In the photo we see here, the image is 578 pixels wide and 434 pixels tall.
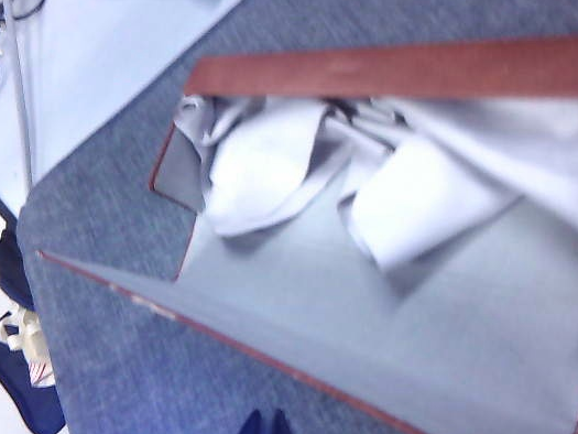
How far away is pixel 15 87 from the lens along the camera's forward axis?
361 mm

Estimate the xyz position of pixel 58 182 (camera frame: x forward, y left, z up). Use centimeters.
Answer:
(26.3, 11.7, 1.8)

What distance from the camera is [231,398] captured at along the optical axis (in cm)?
18.1

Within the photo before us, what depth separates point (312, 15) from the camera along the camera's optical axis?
0.704ft

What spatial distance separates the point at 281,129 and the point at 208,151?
4.2 centimetres

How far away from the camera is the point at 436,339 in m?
0.142

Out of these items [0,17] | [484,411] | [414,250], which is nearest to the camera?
[484,411]

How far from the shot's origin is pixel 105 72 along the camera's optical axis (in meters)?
0.318

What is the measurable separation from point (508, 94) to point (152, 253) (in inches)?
6.37

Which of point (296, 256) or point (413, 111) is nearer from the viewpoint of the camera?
point (413, 111)

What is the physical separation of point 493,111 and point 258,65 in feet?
0.284

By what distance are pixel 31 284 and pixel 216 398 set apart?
12.8 cm

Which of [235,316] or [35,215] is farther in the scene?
[35,215]

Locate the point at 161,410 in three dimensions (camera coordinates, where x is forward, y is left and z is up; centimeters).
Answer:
(19.6, 4.9, -7.5)

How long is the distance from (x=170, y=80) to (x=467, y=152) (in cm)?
16.2

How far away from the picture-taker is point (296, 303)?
17.5 cm

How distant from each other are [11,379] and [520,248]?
46.28 inches

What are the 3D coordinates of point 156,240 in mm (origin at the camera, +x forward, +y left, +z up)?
(228, 59, -11)

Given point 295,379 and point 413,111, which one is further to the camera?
point 295,379

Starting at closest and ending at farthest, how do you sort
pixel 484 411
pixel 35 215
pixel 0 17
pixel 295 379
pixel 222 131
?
pixel 484 411, pixel 295 379, pixel 222 131, pixel 35 215, pixel 0 17

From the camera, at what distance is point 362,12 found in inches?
7.91

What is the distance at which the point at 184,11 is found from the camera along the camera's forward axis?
0.296 meters

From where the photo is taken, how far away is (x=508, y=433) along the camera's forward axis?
114 mm
